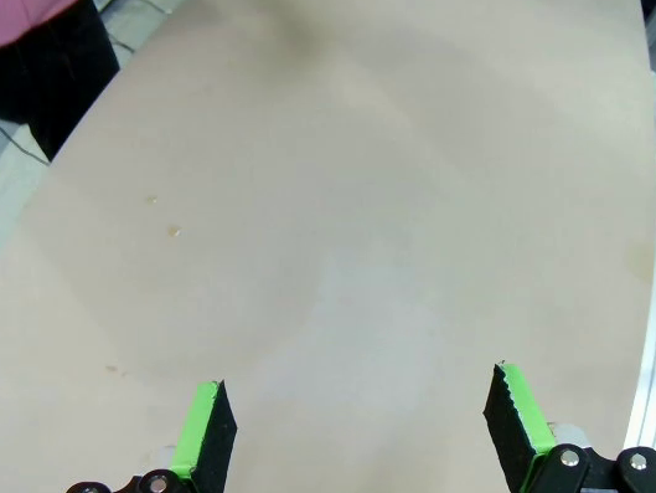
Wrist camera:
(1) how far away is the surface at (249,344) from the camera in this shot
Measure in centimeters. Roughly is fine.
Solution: 34 cm
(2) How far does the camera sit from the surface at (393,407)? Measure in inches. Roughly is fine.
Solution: 13 in
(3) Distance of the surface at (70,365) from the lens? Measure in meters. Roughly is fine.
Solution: 0.33 m
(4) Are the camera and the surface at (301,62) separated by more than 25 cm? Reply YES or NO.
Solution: YES
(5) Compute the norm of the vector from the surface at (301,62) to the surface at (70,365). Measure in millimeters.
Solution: 376 mm
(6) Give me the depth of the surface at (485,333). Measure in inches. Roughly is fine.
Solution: 14 in
